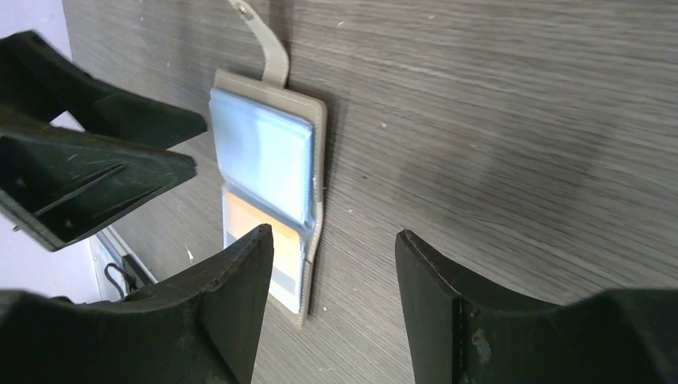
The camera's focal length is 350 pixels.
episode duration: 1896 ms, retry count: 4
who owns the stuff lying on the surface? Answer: Can't tell who owns it from a photo.
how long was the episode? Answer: 1896 ms
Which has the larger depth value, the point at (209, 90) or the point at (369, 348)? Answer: point at (209, 90)
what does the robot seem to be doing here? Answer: Handling a card holder, it seems
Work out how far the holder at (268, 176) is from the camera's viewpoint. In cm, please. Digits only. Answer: 21.3
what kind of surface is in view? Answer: A grey-brown surface with a wood-grain look.
